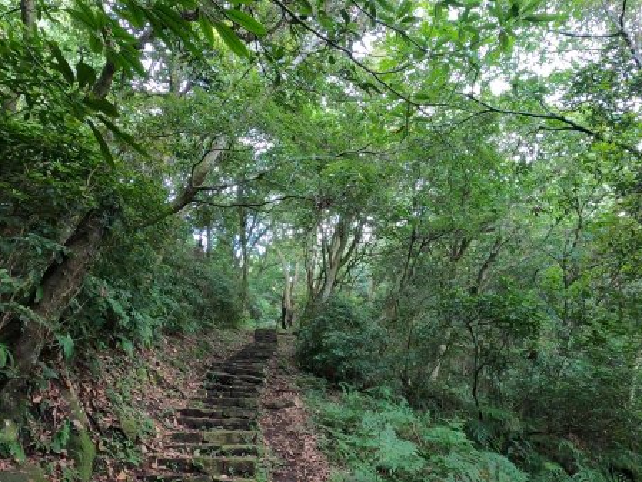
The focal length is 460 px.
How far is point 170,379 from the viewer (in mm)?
7407

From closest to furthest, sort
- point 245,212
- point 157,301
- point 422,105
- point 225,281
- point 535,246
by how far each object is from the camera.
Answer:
1. point 422,105
2. point 157,301
3. point 535,246
4. point 225,281
5. point 245,212

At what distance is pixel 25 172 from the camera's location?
157 inches

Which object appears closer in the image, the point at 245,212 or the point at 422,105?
the point at 422,105

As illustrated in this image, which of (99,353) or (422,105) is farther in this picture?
(99,353)

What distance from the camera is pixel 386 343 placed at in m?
10.2

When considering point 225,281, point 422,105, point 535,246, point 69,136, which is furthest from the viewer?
point 225,281

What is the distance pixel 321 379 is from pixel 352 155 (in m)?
5.08

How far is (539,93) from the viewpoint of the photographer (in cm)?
532

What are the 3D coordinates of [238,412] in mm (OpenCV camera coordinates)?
(-1195, 2502, 6825)

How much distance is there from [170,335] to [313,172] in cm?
425

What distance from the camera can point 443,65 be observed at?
2.18 meters

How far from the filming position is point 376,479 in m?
5.29

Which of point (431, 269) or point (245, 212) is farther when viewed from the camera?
point (245, 212)

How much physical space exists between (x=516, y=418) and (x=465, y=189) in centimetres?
484

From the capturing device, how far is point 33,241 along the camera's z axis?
387 cm

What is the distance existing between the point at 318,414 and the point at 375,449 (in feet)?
5.45

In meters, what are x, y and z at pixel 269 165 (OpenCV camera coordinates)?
(-0.81, -1.21, 7.42)

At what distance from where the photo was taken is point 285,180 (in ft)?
28.0

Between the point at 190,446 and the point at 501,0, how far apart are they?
5.46m

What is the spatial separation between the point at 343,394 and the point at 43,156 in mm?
6519

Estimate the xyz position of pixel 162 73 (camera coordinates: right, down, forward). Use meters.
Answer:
(-3.11, -3.30, 9.37)

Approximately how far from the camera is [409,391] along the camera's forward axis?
964 cm
